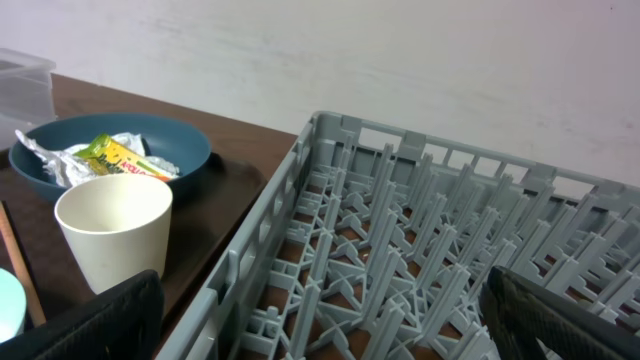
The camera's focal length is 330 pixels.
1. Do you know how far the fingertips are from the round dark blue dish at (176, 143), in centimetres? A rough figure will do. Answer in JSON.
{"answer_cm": 42}
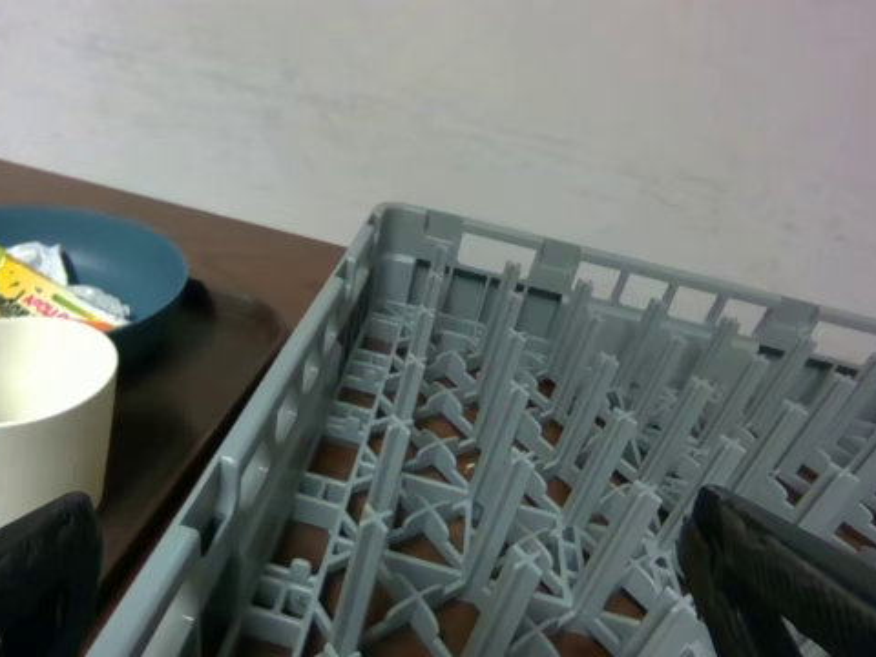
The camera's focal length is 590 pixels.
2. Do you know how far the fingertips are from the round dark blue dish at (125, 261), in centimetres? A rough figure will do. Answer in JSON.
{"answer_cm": 42}
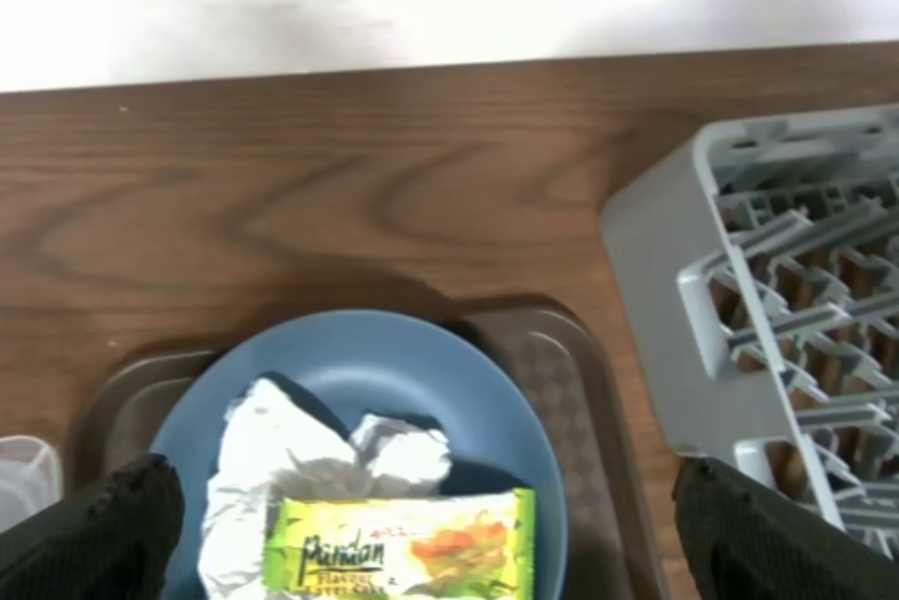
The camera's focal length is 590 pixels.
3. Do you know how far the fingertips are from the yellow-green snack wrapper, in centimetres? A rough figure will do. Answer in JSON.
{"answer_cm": 22}
